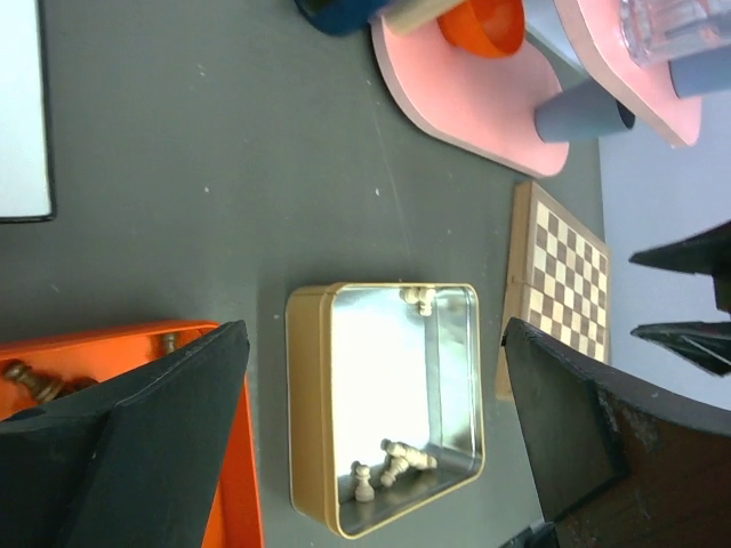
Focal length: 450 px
Tell me if the surface at column 399, row 323 is beyond 0.2 m from the camera.
Answer: yes
Can you tell how far the tin located at column 306, row 412 is from the camera (m)? Answer in a sentence.
Answer: From where the picture was taken, the tin located at column 306, row 412 is about 0.328 m away.
between the surface at column 99, row 27 and the surface at column 552, row 178 which is further from camera
Answer in a sentence.
Answer: Of the surface at column 99, row 27 and the surface at column 552, row 178, the one sitting further away is the surface at column 552, row 178.
Compared with the surface at column 401, row 93, is the surface at column 521, row 529 farther from the camera?
Answer: yes
Between the surface at column 370, row 83 and the surface at column 221, row 126, what's closest to the camera? Answer in a sentence.
Answer: Out of the surface at column 370, row 83 and the surface at column 221, row 126, closest to the camera is the surface at column 221, row 126.
The tin located at column 306, row 412 to the surface at column 401, row 93, how far (m)? Answer in a sentence.
Answer: The tin located at column 306, row 412 and the surface at column 401, row 93 are 0.302 m apart.
